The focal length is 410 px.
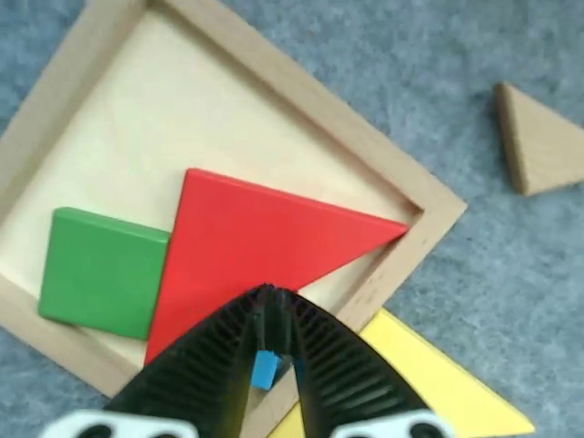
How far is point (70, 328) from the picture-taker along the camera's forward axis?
13.6cm

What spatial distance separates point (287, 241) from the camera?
126 mm

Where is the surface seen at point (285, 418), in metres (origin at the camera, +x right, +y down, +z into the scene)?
(-0.006, 0.065, 0.135)

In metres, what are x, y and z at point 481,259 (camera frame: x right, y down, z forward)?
(0.058, 0.013, 0.134)

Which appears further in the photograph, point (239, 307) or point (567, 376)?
point (567, 376)

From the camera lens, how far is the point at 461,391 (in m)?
0.133

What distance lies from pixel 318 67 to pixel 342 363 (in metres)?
0.086

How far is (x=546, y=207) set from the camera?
0.132 m

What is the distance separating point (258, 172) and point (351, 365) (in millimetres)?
66

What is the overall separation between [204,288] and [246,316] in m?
0.026

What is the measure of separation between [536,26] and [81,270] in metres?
0.156

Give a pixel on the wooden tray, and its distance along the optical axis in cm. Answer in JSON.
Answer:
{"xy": [319, 109], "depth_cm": 12.1}

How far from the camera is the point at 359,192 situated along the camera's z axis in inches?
5.12

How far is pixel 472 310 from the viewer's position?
137 mm

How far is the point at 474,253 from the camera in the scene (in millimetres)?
134

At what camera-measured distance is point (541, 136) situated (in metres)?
0.119
